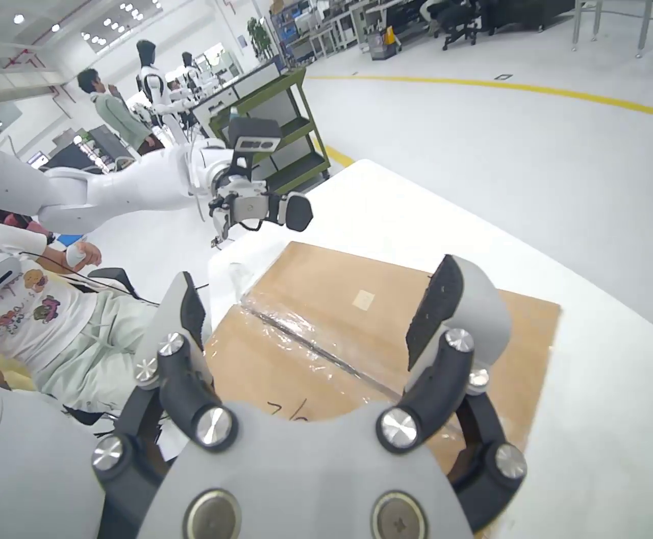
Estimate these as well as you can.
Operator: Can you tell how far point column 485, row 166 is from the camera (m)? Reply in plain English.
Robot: Looks like 1.36 meters.
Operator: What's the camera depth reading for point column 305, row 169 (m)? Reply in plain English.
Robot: I'd say 1.93 meters.
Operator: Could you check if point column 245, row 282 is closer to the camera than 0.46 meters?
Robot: no
